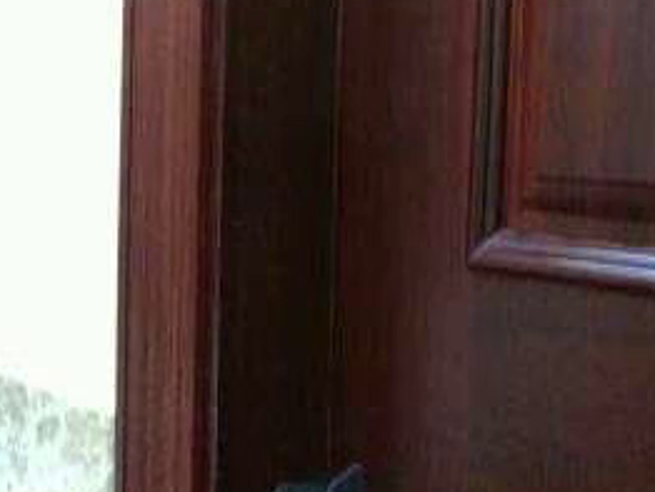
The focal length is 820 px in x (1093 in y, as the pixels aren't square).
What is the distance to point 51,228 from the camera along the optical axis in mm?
679

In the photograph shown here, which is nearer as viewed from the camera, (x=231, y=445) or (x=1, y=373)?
(x=231, y=445)

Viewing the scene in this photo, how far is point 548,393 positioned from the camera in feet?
1.61

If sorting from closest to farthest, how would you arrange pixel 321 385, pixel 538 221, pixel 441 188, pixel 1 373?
pixel 538 221 → pixel 441 188 → pixel 321 385 → pixel 1 373

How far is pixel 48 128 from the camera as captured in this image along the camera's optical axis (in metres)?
0.68

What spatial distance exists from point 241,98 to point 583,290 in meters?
0.24

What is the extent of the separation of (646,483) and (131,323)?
0.34 metres

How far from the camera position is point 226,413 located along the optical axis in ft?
1.84

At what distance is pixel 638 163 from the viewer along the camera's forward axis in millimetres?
448

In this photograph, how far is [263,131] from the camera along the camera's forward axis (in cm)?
56.7

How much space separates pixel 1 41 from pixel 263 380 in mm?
327

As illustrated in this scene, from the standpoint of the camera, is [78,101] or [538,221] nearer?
[538,221]

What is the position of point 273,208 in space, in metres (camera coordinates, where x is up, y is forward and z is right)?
(0.020, 0.575, -0.032)

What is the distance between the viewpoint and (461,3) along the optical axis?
1.750 feet

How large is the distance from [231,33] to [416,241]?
0.16 meters

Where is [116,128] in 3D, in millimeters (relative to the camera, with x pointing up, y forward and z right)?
(63, 625, -143)

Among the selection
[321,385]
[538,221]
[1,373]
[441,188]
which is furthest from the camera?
[1,373]

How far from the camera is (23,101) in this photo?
708 mm

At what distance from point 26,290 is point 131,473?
181mm

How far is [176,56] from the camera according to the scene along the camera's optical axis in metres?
0.55

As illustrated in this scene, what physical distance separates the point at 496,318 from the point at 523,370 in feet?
0.10

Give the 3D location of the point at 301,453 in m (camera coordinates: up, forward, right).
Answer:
(-0.110, 0.603, -0.015)

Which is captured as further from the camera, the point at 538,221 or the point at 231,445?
the point at 231,445
